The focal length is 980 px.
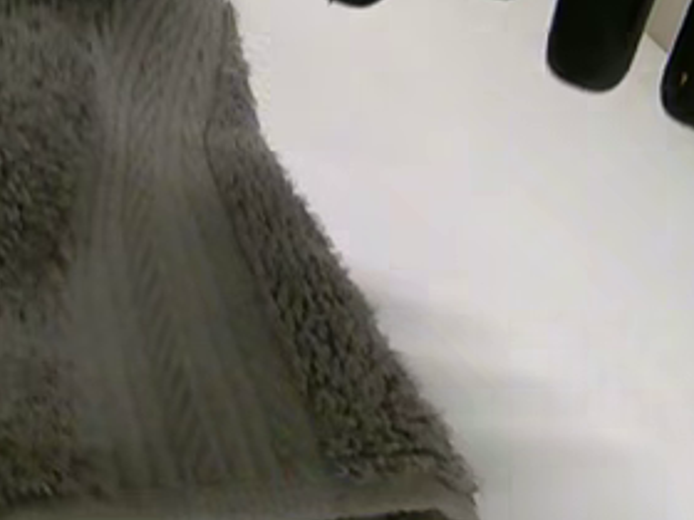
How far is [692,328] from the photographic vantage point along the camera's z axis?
340 mm

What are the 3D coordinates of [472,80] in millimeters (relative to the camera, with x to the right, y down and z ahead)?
(53, -76, 415)

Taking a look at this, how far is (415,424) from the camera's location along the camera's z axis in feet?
0.491

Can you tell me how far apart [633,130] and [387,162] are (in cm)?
25.4

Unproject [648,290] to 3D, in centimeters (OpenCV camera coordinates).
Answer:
(10.5, 1.1, 34.2)

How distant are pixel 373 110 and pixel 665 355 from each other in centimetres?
12.4

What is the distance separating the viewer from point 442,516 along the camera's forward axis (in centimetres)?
15.3

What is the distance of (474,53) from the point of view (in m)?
0.452

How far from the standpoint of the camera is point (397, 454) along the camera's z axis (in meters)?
0.146

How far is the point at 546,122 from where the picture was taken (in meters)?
0.434

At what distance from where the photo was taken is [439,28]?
0.450 m

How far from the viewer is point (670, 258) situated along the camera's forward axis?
0.387 metres

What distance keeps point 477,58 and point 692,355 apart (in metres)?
0.186

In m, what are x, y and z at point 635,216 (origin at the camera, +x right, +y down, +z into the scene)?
(0.118, -0.018, 0.402)

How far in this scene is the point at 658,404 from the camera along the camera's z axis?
27.7 cm
